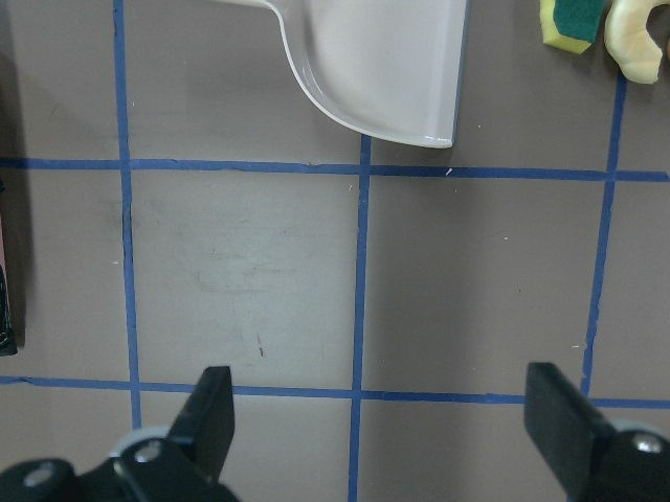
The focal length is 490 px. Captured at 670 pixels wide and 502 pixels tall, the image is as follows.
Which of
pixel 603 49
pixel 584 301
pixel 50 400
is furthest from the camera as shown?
pixel 50 400

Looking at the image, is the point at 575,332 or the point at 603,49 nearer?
the point at 603,49

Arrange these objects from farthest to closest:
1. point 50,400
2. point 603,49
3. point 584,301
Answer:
1. point 50,400
2. point 584,301
3. point 603,49

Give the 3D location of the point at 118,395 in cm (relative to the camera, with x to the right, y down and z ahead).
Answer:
(-24.4, 15.9, 53.0)

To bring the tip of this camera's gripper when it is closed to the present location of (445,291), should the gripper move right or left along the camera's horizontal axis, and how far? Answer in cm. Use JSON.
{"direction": "right", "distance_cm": 9.2}

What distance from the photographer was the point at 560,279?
0.494m

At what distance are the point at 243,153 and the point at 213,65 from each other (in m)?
0.087

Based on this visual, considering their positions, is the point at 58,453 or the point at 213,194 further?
the point at 58,453

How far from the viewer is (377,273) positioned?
0.499 metres

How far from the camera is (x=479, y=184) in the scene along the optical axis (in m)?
0.481

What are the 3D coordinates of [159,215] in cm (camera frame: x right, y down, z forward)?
(-18.6, -3.4, 49.6)

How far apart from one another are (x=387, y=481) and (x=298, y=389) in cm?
14.4

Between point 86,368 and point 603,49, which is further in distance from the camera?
point 86,368

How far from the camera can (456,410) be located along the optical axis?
0.521 m

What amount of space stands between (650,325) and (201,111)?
50.1 cm

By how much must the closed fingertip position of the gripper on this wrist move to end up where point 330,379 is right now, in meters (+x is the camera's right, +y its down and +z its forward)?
(-0.026, 0.099, 0.360)

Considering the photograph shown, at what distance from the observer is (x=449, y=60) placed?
461 mm

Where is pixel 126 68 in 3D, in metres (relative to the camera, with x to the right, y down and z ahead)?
(-0.210, -0.175, 0.472)

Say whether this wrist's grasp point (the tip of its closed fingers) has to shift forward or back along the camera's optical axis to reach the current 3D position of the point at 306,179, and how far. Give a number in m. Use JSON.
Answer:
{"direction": "forward", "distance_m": 0.326}

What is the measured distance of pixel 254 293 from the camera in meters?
0.506

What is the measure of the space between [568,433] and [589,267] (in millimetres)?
422

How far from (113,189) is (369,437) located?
0.372m

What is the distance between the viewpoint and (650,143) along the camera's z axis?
1.546ft

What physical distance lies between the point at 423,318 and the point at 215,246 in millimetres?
226

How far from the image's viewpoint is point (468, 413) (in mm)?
521

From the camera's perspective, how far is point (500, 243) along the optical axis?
0.490 m

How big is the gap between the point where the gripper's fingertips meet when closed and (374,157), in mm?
346
